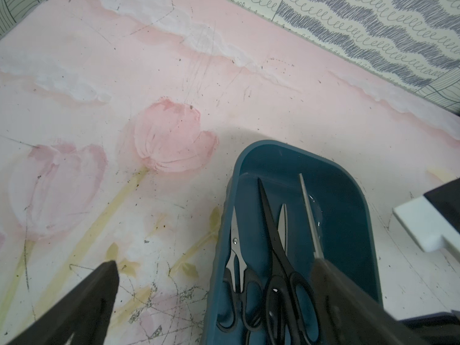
Q: What depth would a depth sensor at the camera report for the scissors located at 247,276? Tell me briefly.
A: 23.2 cm.
Q: quick check: the scissors located at 247,276 left or right of the tool tip
Tell me briefly.
A: Right, as far as I can tell.
Q: Robot, how far up or down in your own frame do you need to shift to line up with the scissors located at 247,276? Tell me briefly.
A: I'd say 12.9 cm down.
